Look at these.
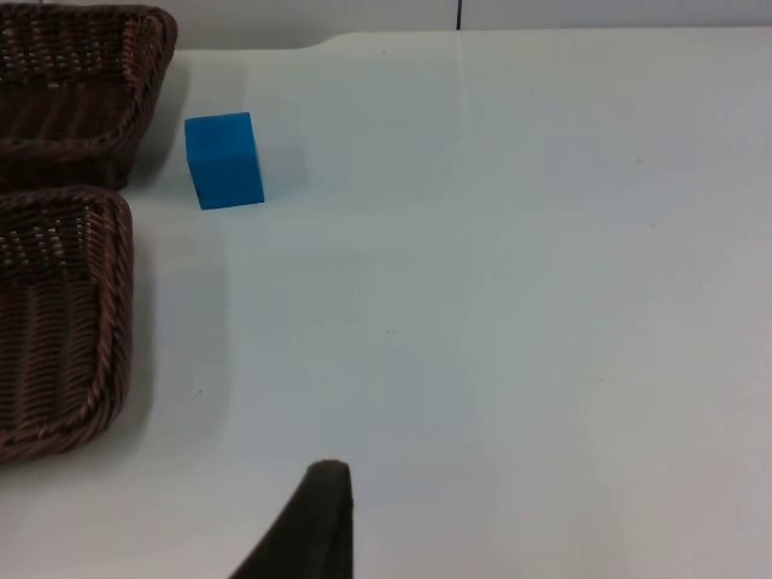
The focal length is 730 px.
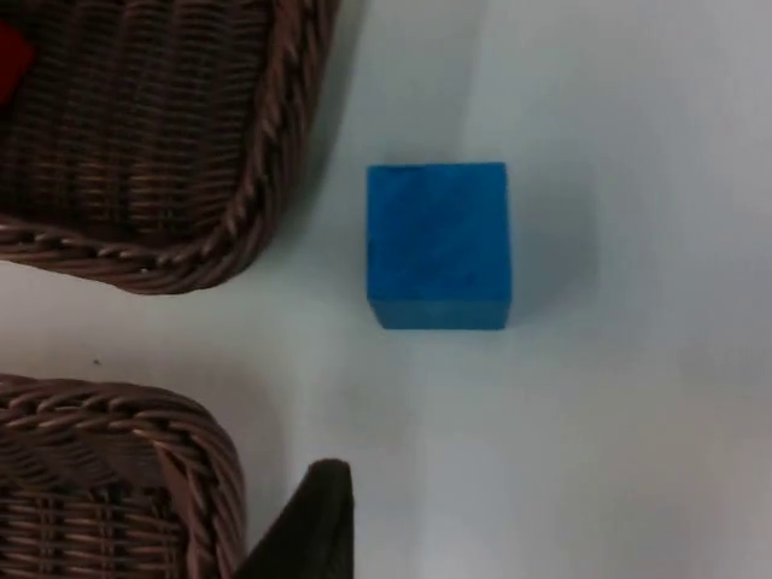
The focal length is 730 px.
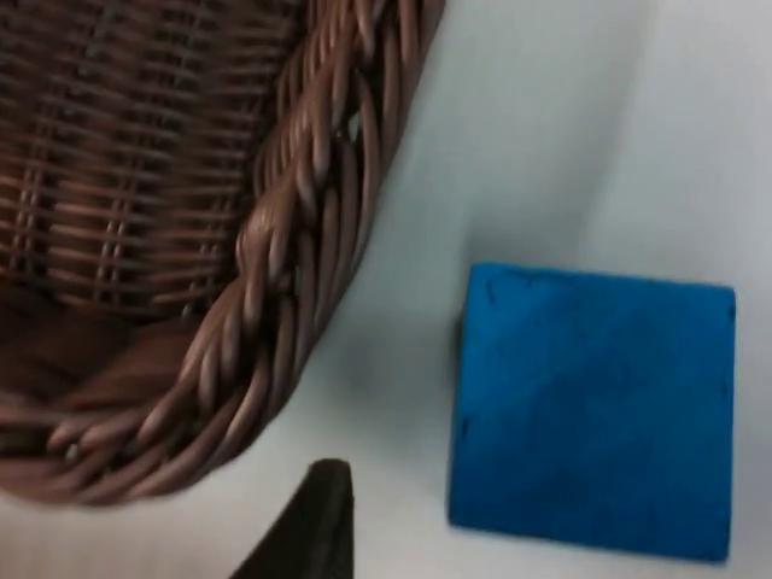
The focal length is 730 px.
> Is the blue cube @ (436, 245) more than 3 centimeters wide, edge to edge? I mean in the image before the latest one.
yes
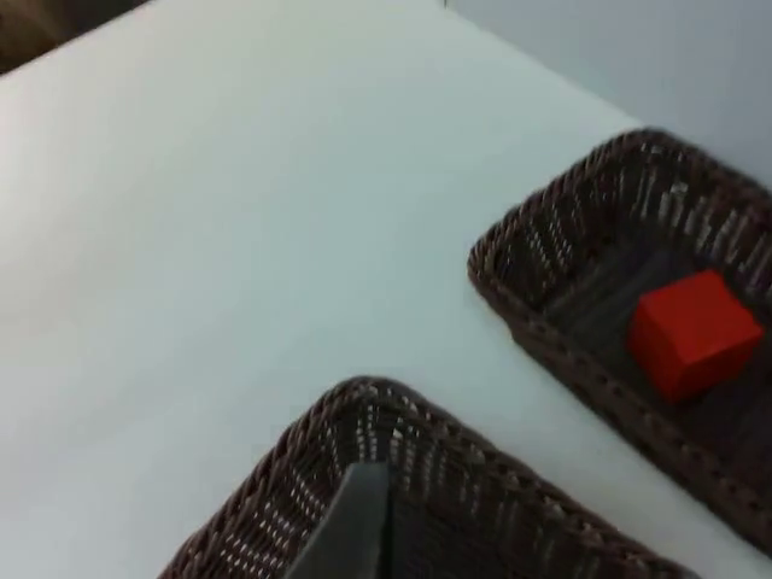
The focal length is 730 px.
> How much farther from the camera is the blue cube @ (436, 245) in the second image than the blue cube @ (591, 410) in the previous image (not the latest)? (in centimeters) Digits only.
11.7
